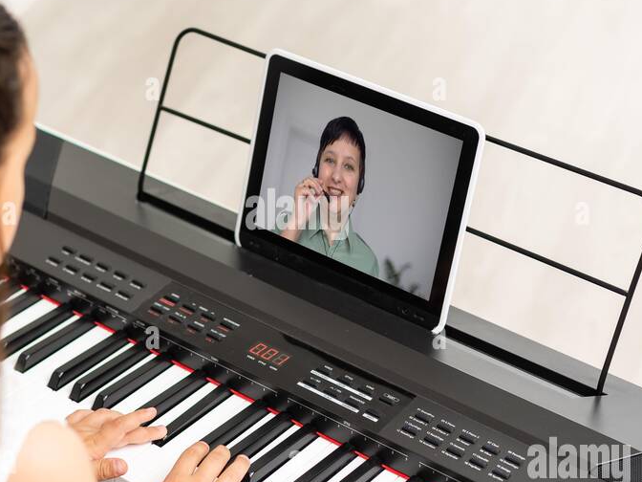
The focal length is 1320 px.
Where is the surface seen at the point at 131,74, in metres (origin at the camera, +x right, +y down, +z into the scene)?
(-0.55, -0.48, 3.82)

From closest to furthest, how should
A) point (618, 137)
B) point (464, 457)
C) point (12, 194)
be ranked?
1. point (12, 194)
2. point (464, 457)
3. point (618, 137)

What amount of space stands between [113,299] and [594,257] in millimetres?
1733

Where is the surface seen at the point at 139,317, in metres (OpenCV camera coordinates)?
(-0.24, 0.10, 1.72)

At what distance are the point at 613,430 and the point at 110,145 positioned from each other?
88.6 inches

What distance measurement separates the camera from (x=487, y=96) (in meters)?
3.79

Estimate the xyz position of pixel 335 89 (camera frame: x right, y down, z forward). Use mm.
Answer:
(19, -192, 1678)

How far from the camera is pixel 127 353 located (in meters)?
1.73

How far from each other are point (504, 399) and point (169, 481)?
0.41m

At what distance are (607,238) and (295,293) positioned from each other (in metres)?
1.68

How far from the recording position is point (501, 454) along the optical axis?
59.7 inches

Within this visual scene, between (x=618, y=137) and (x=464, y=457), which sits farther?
(x=618, y=137)

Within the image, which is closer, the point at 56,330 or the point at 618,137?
the point at 56,330

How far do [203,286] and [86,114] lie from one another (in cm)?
202

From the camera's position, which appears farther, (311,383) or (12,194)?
(311,383)

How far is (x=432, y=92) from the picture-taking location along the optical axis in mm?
3784

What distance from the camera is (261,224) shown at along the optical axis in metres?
1.79

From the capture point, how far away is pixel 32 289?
1.82 m

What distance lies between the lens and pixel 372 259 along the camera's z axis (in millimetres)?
1714

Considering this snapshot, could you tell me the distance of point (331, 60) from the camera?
154 inches

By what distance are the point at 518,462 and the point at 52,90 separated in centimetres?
255

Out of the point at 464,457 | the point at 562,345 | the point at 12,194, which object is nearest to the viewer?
the point at 12,194

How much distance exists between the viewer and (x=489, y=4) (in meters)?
4.19
